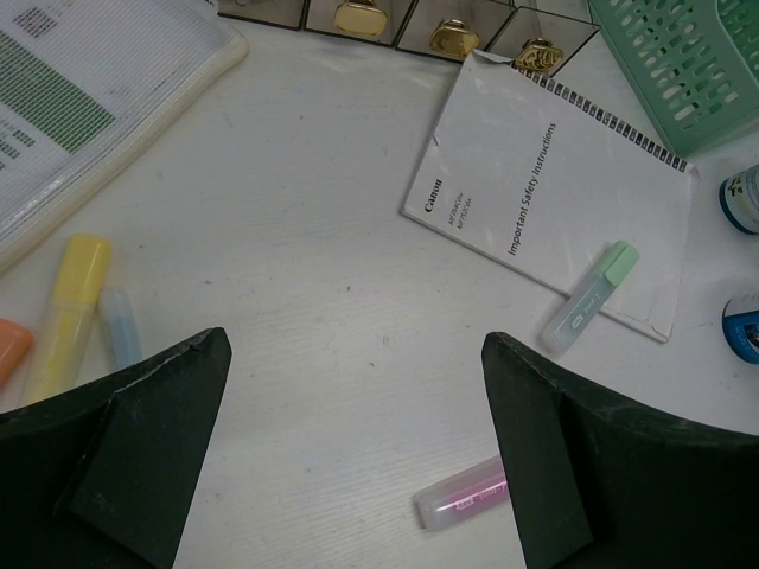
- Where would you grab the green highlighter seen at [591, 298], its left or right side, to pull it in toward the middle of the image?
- left
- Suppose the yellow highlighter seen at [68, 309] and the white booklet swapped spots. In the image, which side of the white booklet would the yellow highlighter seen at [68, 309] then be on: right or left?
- right
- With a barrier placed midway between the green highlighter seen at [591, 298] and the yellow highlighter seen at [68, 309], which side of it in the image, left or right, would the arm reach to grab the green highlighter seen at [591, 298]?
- right
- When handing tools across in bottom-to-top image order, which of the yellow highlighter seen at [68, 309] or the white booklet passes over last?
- the white booklet
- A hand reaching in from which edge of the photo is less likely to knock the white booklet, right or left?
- left
